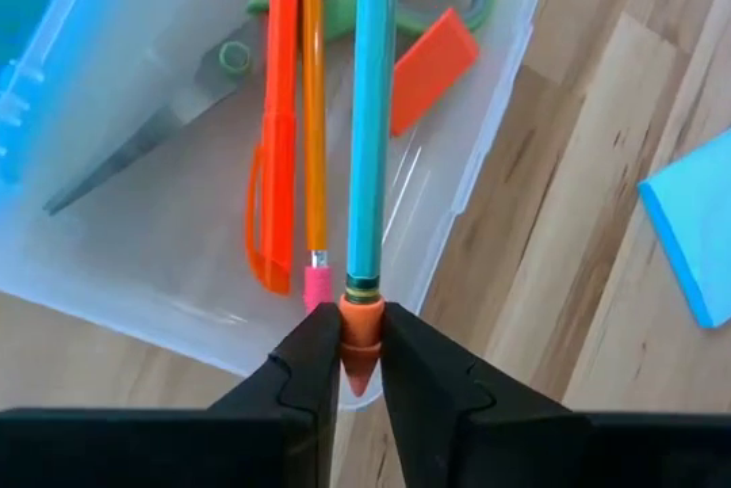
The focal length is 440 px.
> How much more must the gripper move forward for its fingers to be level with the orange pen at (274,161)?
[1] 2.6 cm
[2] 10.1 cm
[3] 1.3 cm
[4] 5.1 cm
[4] 5.1 cm
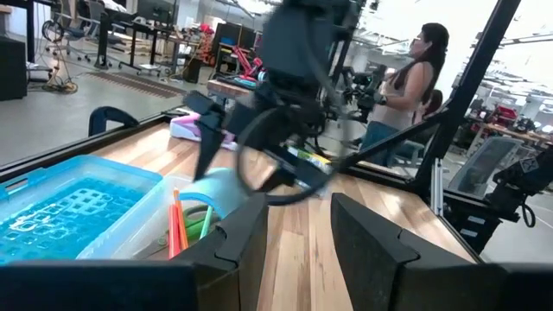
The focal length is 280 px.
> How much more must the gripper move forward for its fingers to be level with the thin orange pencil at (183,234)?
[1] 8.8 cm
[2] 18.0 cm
[2] 18.0 cm
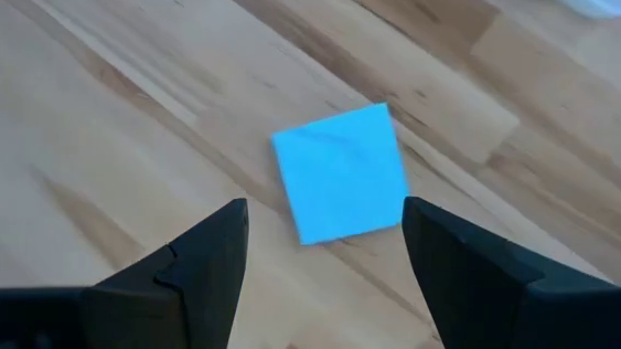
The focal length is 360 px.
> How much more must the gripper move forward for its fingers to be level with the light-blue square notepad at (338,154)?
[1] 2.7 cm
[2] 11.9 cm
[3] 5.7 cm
[2] 11.9 cm
